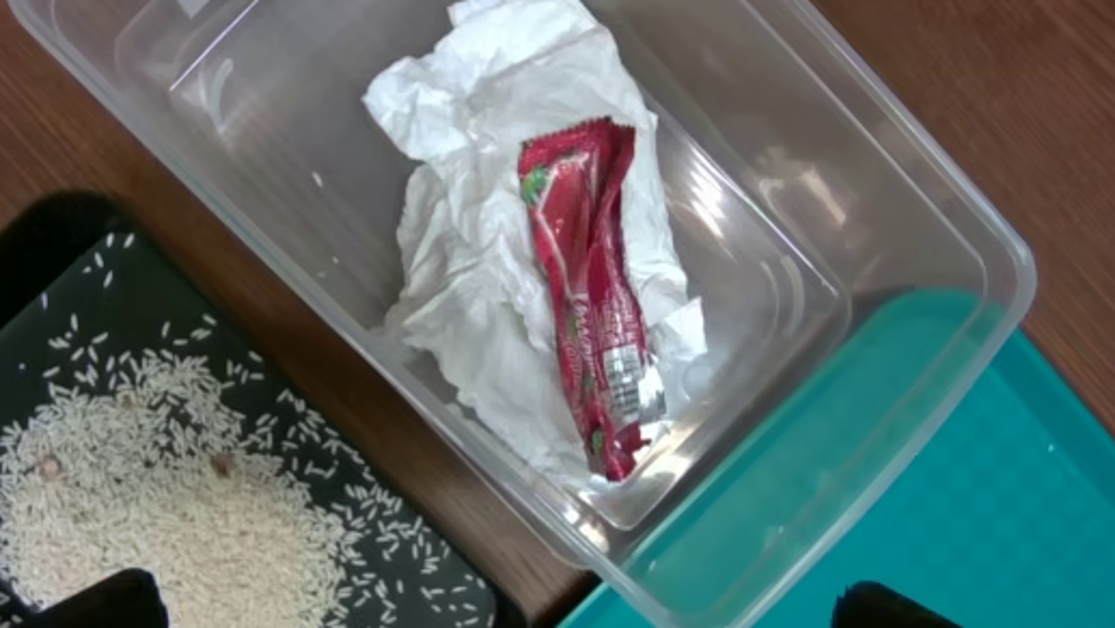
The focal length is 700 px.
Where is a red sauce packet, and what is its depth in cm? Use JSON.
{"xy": [574, 162], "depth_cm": 27.3}
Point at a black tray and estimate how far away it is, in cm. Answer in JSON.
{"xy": [72, 266], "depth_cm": 30.2}
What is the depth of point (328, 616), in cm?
31.6
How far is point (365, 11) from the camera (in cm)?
31.6
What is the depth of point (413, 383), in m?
0.235
